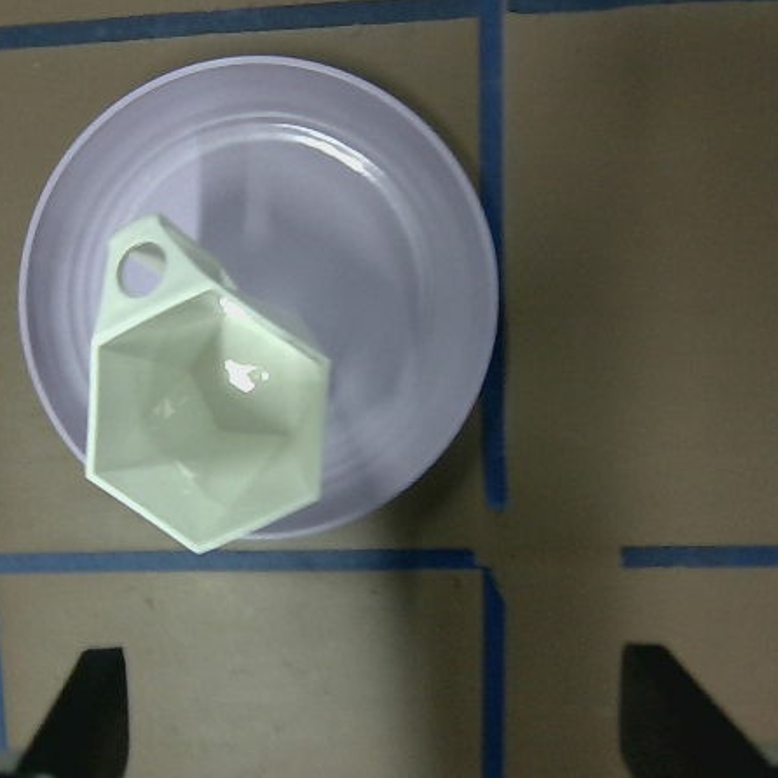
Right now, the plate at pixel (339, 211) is 8.8 in from the gripper tips.
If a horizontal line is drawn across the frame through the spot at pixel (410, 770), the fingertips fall above it.
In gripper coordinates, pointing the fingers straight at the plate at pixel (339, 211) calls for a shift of 0.1 in left and 4.0 in up.
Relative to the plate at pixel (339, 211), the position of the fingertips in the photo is lower.
